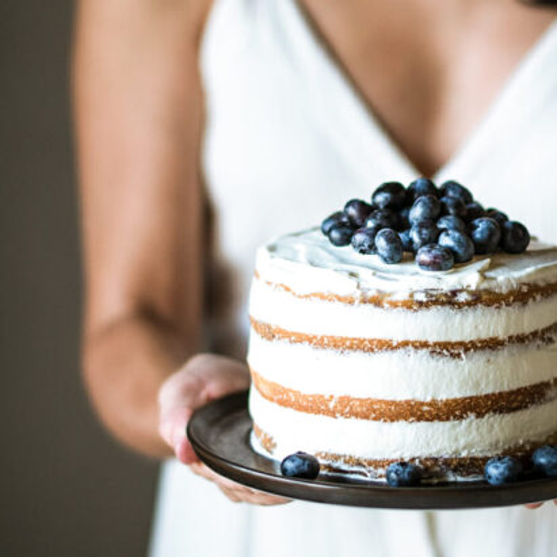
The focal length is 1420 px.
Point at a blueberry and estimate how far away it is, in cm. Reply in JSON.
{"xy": [300, 465], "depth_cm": 62.5}
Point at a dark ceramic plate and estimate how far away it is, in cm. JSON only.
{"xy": [262, 473], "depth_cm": 60.4}
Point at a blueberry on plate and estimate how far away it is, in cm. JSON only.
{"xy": [550, 461], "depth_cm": 63.1}
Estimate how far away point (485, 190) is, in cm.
82.8
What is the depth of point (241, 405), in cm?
73.0
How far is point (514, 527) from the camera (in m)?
0.822
